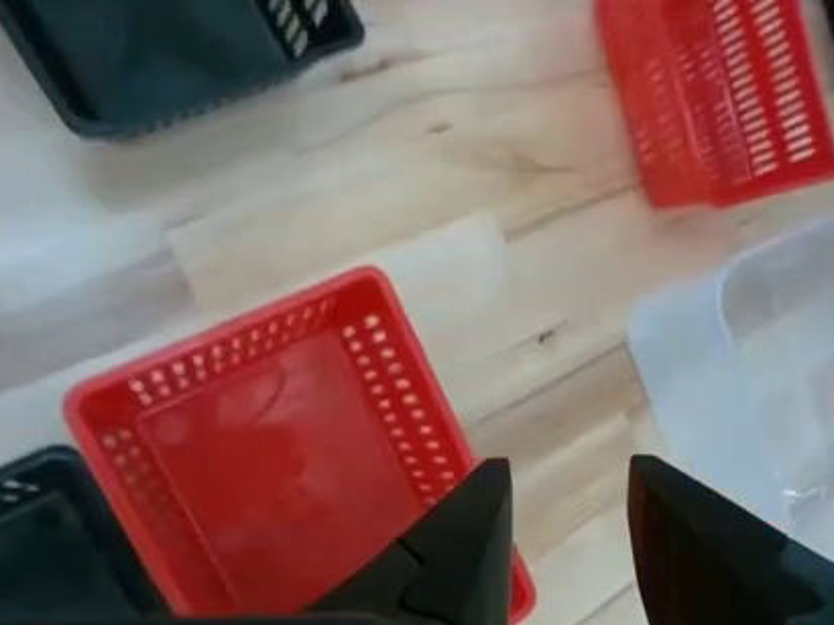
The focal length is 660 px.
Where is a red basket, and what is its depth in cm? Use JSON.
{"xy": [269, 459], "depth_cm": 27.8}
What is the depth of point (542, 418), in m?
0.349
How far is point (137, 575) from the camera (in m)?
0.249
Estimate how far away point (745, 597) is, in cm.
6.4
